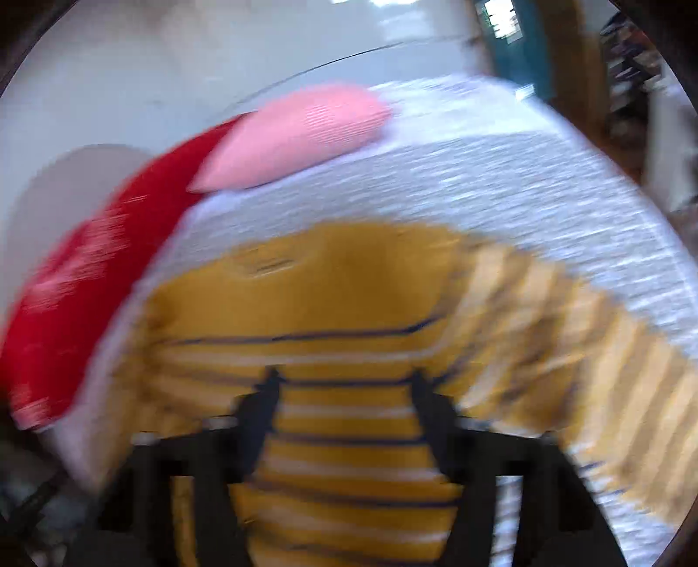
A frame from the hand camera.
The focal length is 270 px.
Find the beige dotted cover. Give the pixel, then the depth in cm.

no beige dotted cover visible

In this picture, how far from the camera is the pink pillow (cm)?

40.1 cm

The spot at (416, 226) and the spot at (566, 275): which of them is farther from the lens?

the spot at (416, 226)

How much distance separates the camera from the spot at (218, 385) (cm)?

25.9 cm

